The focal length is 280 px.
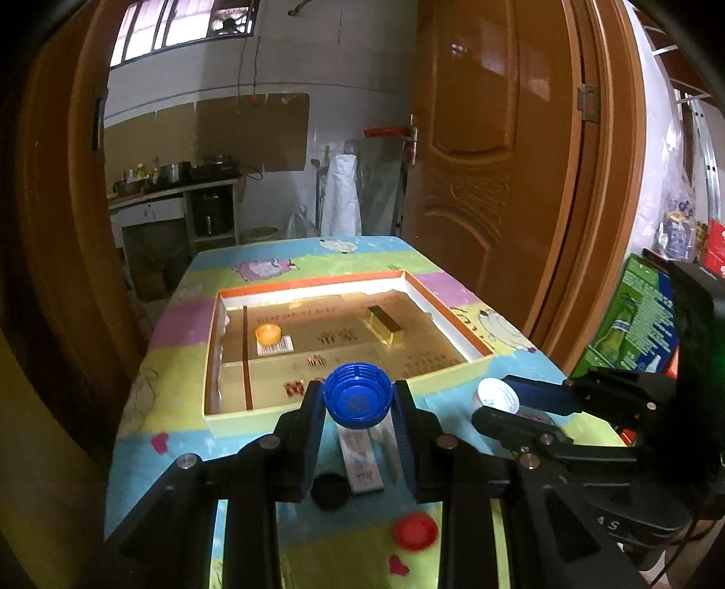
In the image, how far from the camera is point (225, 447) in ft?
0.662

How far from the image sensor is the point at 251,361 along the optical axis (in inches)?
11.24

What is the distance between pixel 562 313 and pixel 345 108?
2.139 metres

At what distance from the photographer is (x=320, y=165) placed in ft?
6.475

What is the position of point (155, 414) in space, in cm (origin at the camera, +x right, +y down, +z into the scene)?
(-20.4, 9.8, 21.2)

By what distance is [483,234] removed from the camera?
2.500 feet

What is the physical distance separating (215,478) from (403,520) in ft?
0.497

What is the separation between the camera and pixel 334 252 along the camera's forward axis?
605mm

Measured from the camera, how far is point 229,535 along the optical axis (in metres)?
0.042

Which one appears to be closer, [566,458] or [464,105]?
[566,458]

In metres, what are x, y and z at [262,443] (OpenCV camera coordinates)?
(-0.030, 0.040, 0.078)

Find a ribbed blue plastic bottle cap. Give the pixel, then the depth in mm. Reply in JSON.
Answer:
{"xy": [357, 395], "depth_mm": 120}

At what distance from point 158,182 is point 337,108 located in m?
1.437

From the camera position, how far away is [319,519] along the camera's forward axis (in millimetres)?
161

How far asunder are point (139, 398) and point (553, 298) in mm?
826

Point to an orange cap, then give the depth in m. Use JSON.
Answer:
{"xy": [268, 334], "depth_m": 0.313}

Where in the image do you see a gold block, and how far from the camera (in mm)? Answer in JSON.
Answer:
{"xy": [385, 325], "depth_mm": 335}

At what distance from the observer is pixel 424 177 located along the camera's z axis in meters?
1.030

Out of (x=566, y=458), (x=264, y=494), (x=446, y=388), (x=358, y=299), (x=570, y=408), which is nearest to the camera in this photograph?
(x=264, y=494)

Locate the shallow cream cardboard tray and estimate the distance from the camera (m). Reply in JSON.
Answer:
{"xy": [254, 419], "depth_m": 0.207}

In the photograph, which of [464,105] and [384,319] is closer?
[384,319]

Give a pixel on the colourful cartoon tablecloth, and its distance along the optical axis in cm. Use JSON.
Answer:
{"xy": [177, 417], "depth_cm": 21.6}
